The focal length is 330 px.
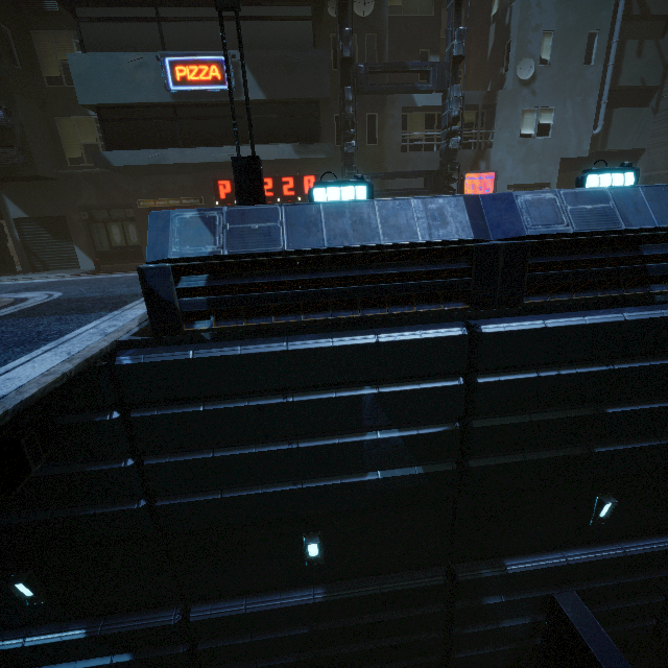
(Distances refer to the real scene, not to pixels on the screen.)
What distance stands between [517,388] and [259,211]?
5.59m

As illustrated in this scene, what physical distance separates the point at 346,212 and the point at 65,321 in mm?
6147

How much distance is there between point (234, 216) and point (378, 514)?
6486 mm

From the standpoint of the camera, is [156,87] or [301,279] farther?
[156,87]

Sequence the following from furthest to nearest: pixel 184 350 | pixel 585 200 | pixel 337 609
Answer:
1. pixel 337 609
2. pixel 585 200
3. pixel 184 350

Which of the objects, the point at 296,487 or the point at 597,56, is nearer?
the point at 296,487

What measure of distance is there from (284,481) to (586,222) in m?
7.26

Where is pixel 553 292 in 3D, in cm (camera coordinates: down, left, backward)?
(-76, -407, -618)

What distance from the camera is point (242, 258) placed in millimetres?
5445

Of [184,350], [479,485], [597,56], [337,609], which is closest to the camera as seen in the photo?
[184,350]

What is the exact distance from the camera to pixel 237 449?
5.99 m

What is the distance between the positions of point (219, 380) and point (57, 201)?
16.2 meters

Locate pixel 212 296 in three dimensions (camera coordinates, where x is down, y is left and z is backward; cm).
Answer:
(-61, 200, -548)

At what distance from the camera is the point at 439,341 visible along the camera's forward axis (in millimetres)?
5680

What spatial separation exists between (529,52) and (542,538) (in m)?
19.8

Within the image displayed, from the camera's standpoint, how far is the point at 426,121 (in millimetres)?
16812

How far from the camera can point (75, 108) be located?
1434 cm

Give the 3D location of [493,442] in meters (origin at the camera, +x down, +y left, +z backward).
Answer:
(2.10, -3.09, -6.48)

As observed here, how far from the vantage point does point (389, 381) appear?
6027 mm

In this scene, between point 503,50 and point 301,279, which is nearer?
point 301,279

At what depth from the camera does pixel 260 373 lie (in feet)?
18.1

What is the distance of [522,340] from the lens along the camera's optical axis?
5.84 m

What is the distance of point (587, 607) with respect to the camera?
25.5 ft
